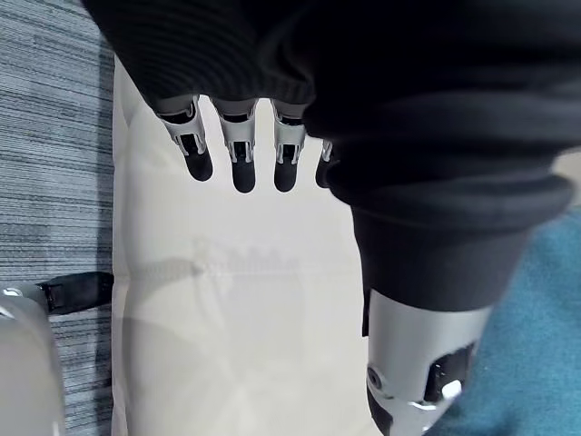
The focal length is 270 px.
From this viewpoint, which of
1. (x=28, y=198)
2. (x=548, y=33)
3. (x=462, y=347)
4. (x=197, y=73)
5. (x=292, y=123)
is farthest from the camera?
(x=28, y=198)

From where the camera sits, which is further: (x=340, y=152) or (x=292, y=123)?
(x=292, y=123)

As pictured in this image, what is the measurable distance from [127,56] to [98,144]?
2.283ft

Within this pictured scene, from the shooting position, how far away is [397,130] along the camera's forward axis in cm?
4.9

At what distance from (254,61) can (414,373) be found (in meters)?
0.089

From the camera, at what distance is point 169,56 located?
0.241ft

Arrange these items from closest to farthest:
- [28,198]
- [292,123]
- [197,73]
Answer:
[197,73] < [292,123] < [28,198]

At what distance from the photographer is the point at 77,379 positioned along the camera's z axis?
0.551 meters

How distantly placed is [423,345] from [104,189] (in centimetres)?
73.3

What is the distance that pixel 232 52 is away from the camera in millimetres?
71

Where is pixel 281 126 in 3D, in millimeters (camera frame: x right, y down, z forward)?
(-8, -51, 139)

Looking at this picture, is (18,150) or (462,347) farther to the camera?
(18,150)

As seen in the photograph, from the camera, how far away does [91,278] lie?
586 millimetres

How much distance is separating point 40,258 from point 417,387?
725mm

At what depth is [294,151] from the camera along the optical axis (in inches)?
6.27

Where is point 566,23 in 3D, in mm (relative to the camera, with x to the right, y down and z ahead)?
(37, -28, 37)

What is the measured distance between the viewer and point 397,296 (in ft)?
0.200

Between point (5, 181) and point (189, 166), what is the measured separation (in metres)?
0.625

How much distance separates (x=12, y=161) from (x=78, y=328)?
0.359 metres

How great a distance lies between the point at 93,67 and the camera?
636 millimetres

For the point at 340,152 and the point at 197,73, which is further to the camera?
the point at 197,73

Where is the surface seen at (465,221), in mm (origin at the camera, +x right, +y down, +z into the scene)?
(30, -1, 50)

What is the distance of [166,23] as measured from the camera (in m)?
0.062
